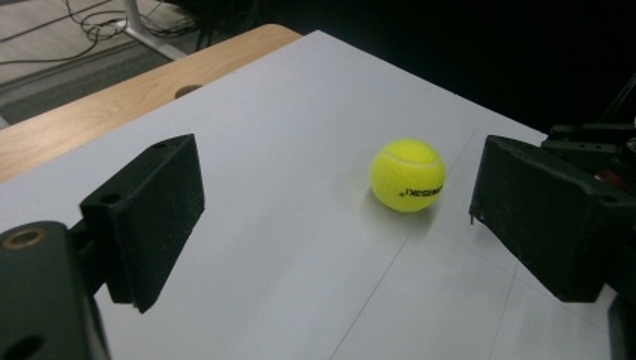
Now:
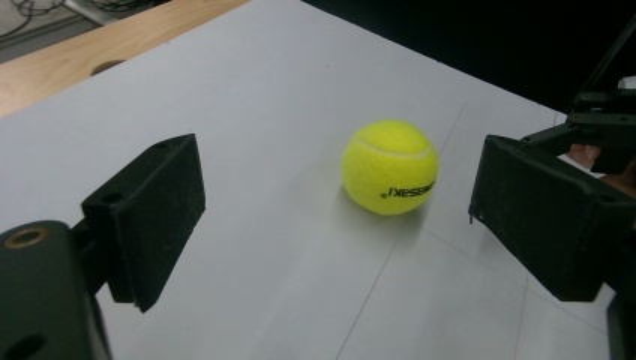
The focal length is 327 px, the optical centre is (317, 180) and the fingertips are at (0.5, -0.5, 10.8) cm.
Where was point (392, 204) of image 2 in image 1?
[408, 202]
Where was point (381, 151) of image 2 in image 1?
[401, 161]
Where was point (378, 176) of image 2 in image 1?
[398, 179]
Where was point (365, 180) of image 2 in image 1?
[388, 183]
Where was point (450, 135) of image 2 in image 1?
[460, 155]
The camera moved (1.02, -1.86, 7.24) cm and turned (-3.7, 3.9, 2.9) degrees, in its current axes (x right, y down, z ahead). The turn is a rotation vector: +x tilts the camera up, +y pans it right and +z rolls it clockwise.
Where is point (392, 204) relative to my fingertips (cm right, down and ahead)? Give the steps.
Same point in image 1: (408, 202)
Lens distortion: small
Corrected for the turn = (408, 202) rotated by (3.7, -3.9, -2.9) degrees = (385, 177)
Shift in y = 177 − 204 = -27 px
Pixels from centre = 177 − 180 = -3 px
Depth = (focal length × move down − pixels from centre × move ahead) ÷ shift = (327 × (-1.86) − (-3) × 7.24) ÷ (-27) = (-608.22 − (-21.72)) ÷ (-27) = -586.5 ÷ (-27) = 21.7 cm
Right of the camera = (x − centre x) × depth ÷ focal length = (392 − 317) × 21.7 ÷ 327 = 5.0 cm
Down from the camera = (y − centre y) × depth ÷ focal length = (204 − 180) × 21.7 ÷ 327 = 1.6 cm
From the fingertips = (right, down, depth) − fingertips = (5.0, 1.6, 21.7) − (0.5, -0.5, 10.8) = (4.5, 2.1, 10.9) cm
Between the fingers? no
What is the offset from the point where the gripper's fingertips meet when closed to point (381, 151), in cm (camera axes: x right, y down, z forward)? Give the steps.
Same point in image 1: (401, 161)
Lens distortion: small
Corrected for the turn = (401, 161) rotated by (3.7, -3.9, -2.9) degrees = (377, 137)
Shift in y = 137 − 151 = -14 px
Pixels from centre = 137 − 180 = -43 px
Depth = (focal length × move down − pixels from centre × move ahead) ÷ shift = (327 × (-1.86) − (-43) × 7.24) ÷ (-14) = (-608.22 − (-311.32)) ÷ (-14) = -296.9 ÷ (-14) = 21.2 cm
Right of the camera = (x − centre x) × depth ÷ focal length = (381 − 317) × 21.2 ÷ 327 = 4.1 cm
Down from the camera = (y − centre y) × depth ÷ focal length = (151 − 180) × 21.2 ÷ 327 = -1.9 cm
From the fingertips = (right, down, depth) − fingertips = (4.1, -1.9, 21.2) − (0.5, -0.5, 10.8) = (3.6, -1.4, 10.4) cm
Between the fingers? no
